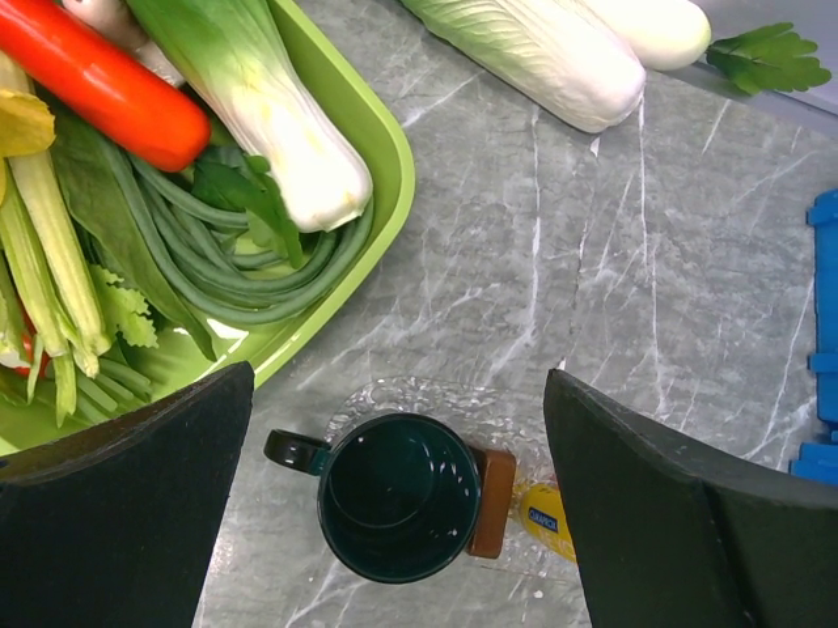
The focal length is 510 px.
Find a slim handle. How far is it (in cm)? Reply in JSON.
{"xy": [297, 452], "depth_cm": 27.9}
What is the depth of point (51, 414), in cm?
28.8
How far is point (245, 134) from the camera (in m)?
0.294
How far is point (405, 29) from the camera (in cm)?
40.7
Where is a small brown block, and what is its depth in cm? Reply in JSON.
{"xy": [495, 465], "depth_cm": 29.2}
